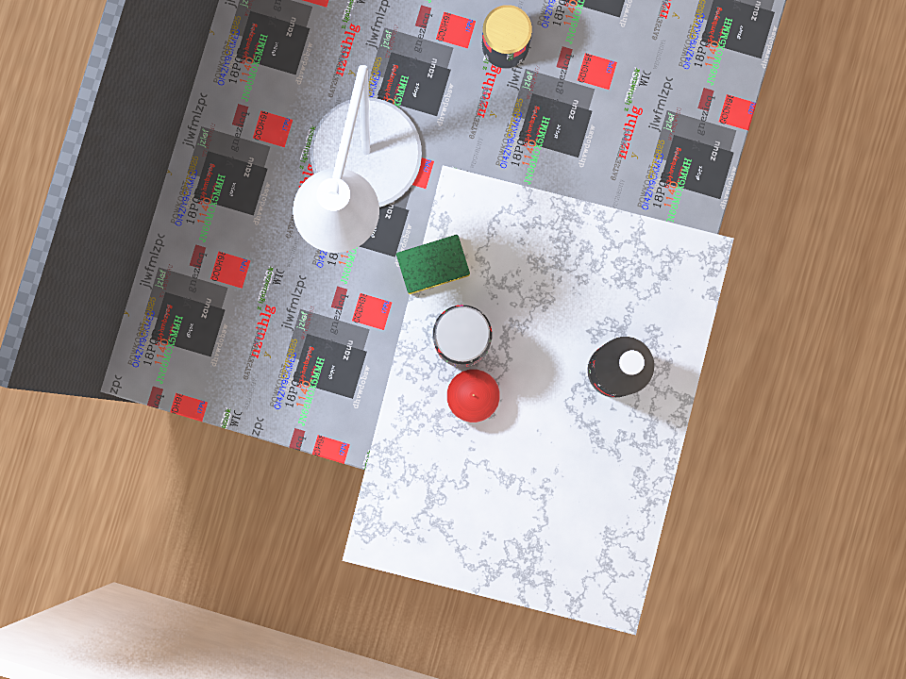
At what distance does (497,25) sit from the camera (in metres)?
2.861

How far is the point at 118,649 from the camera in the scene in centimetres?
298.1

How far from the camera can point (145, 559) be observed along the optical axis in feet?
12.427

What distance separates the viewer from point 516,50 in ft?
9.390

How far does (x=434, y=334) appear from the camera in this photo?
2832mm

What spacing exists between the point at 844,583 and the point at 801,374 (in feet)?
1.235

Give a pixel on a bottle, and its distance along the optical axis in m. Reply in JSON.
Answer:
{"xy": [621, 367], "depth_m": 2.659}

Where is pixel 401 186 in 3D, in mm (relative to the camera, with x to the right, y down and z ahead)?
(-71, -212, 2956)

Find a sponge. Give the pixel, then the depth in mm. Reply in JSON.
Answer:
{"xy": [433, 264], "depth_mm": 2936}

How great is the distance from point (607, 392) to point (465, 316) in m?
0.217

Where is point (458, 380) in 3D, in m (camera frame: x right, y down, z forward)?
(0.007, 0.056, 2.904)

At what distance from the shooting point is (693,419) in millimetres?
3796

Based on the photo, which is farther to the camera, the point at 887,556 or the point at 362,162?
the point at 887,556

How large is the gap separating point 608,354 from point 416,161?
0.419m

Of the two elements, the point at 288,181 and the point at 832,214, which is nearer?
the point at 288,181

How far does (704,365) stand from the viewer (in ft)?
12.470

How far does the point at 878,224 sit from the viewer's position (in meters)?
3.812

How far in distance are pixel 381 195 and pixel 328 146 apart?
10.0 centimetres
